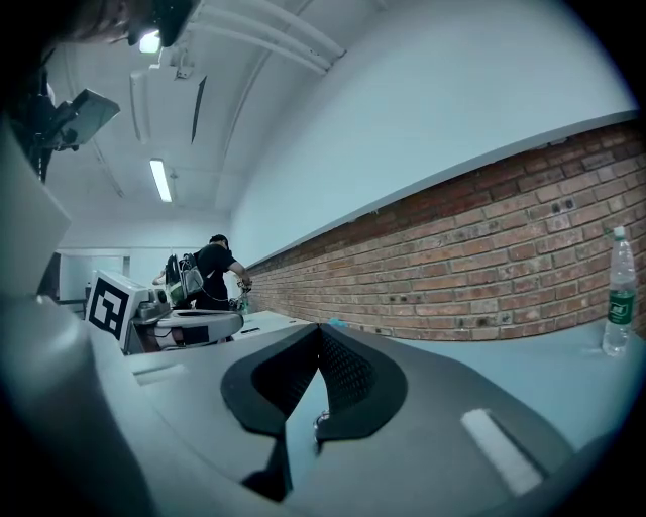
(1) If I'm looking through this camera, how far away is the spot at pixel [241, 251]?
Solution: 246.1 cm
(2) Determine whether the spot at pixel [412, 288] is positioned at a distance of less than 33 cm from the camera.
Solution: no
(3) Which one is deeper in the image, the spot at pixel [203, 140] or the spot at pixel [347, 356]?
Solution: the spot at pixel [203, 140]
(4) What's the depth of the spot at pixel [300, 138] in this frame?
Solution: 103.1 cm
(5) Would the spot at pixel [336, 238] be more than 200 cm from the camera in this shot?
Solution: no
